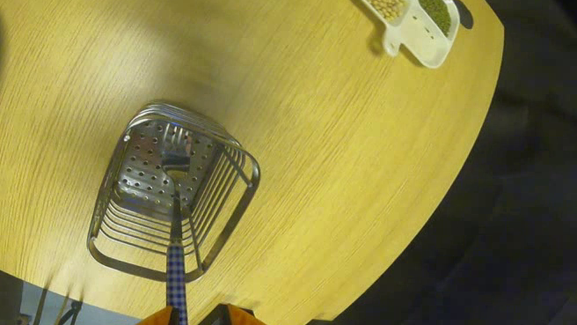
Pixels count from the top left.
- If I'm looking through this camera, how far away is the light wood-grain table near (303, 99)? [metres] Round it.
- 0.26 metres
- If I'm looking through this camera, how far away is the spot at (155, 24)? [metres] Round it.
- 0.19 metres
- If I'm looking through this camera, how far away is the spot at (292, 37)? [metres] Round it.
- 0.23 metres
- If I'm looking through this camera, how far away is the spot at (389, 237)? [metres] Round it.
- 0.37 metres
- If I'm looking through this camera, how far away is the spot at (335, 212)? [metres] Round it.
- 0.32 metres
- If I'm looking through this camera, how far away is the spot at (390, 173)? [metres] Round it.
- 0.33 metres
